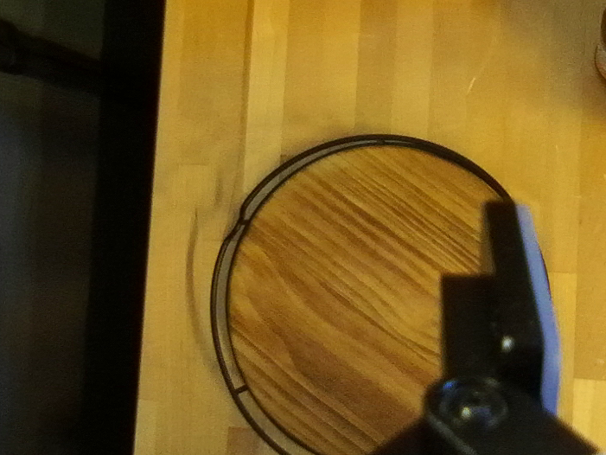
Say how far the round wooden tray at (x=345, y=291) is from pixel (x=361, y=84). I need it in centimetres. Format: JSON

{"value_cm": 16}

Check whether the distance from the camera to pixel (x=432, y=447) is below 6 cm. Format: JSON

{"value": false}

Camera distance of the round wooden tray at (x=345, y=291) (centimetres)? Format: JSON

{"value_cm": 66}

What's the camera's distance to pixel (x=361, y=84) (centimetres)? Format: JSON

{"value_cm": 68}

